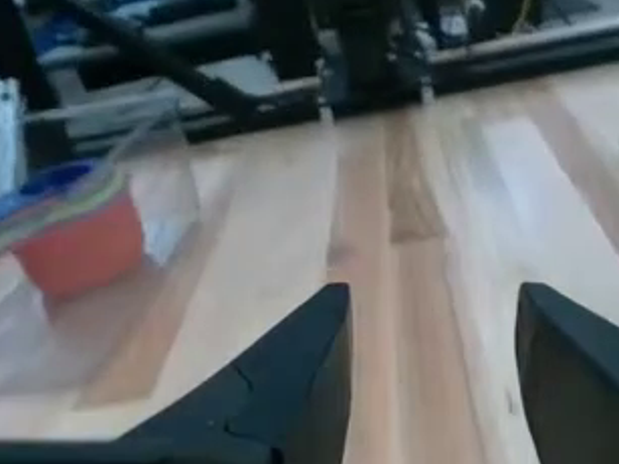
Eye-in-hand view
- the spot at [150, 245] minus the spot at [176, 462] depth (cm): 44.4
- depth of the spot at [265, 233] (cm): 49.4
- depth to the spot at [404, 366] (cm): 32.8
